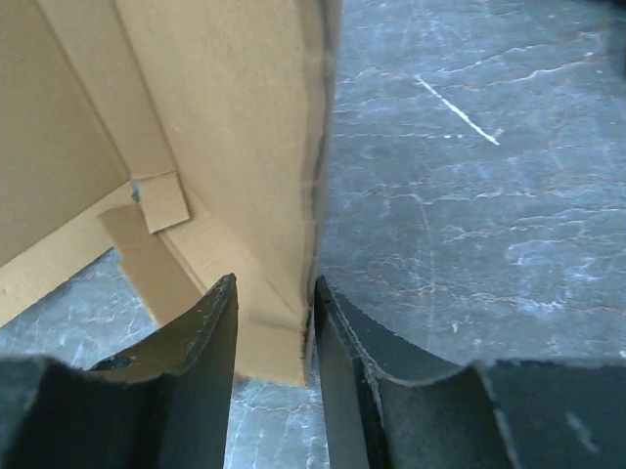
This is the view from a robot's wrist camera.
[INFO] the cardboard at pixel column 49, row 100 lateral side: Left
[INFO] the cardboard at pixel column 49, row 100 camera depth: 19.5 centimeters
